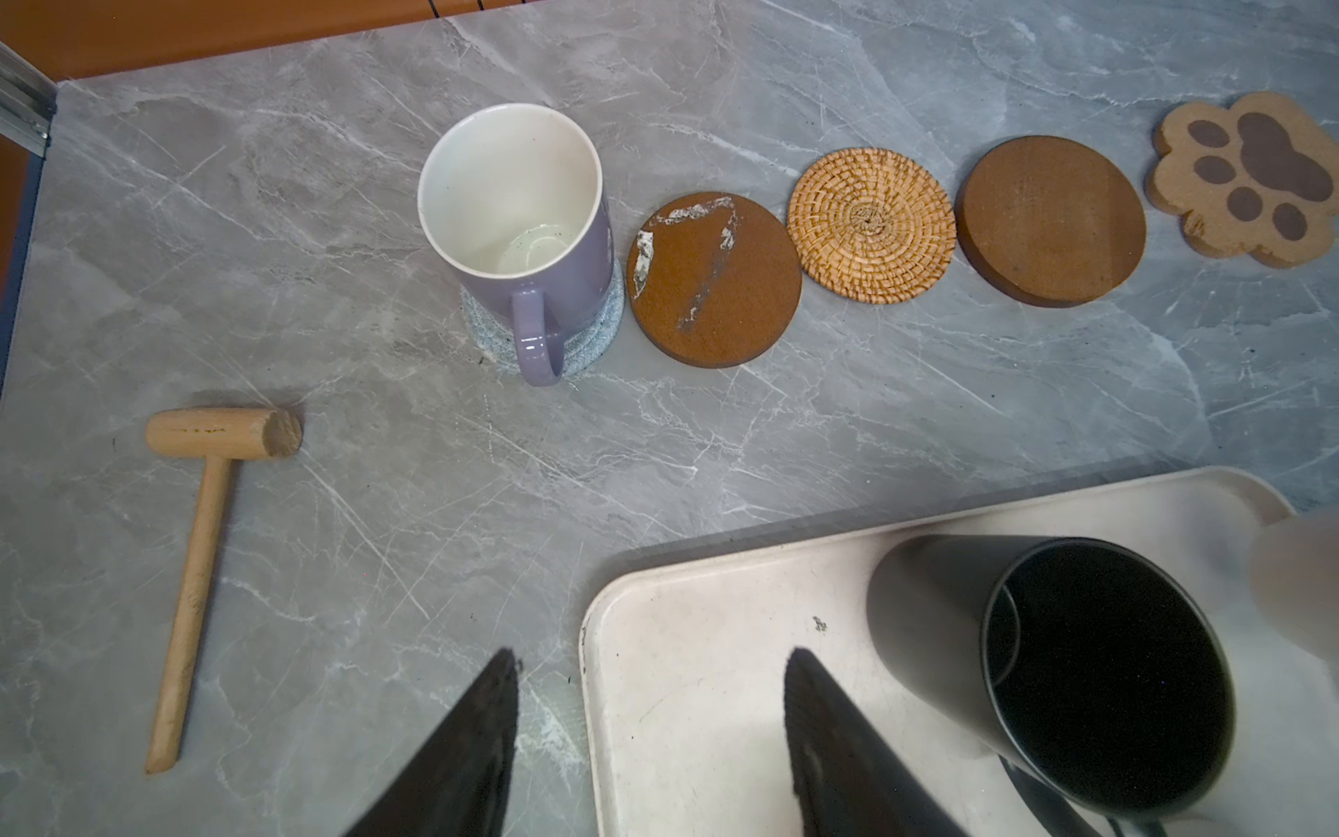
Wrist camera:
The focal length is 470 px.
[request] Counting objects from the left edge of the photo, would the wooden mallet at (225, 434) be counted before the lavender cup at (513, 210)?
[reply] Yes
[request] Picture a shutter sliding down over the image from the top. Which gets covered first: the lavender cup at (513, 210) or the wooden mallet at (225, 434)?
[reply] The lavender cup
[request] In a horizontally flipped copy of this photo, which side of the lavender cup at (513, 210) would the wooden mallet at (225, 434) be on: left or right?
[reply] Right
